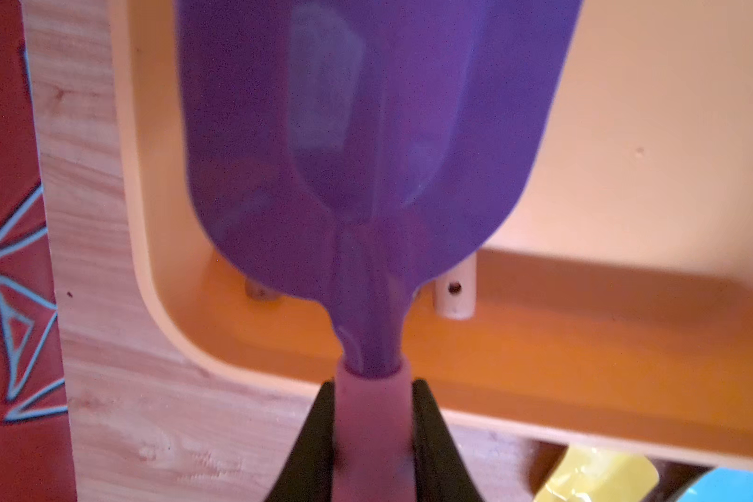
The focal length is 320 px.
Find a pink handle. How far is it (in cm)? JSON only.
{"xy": [374, 480], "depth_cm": 7.2}
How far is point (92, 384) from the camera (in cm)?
24.9
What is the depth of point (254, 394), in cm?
24.1
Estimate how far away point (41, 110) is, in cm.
19.3
